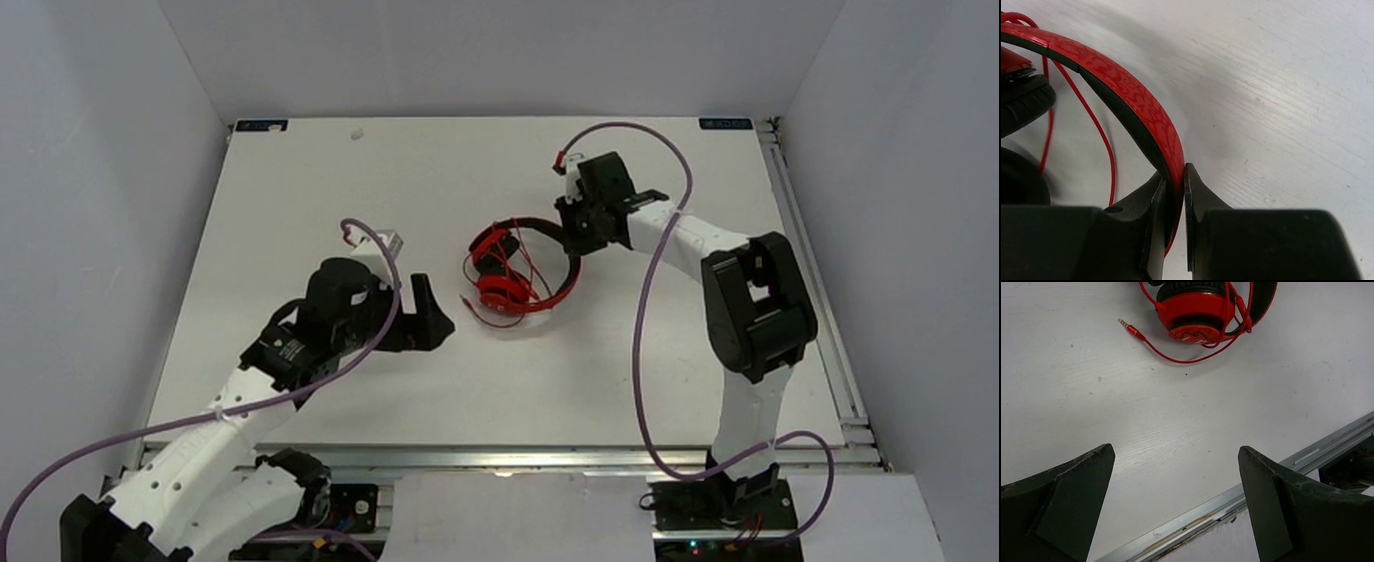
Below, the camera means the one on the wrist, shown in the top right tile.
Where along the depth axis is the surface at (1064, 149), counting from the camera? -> Somewhere near 19.4 cm.
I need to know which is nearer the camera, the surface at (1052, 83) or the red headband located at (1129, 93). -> That's the red headband located at (1129, 93).
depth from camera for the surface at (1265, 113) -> That's 17.0 cm.
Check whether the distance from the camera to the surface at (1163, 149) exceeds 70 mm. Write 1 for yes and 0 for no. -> 1
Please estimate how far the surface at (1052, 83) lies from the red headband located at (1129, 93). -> About 11.6 cm, straight-line.
